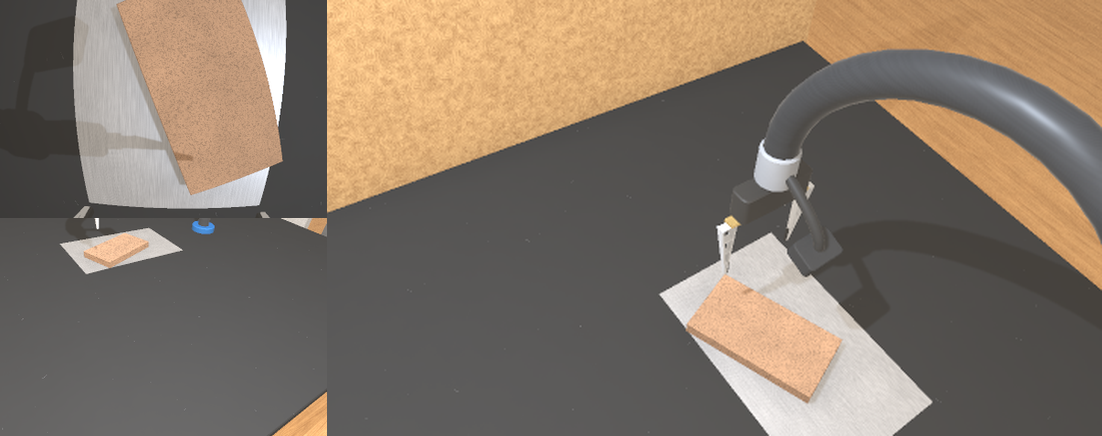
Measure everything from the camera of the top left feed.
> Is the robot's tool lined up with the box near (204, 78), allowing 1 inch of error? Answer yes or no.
no
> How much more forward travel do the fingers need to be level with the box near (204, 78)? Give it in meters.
0.076 meters
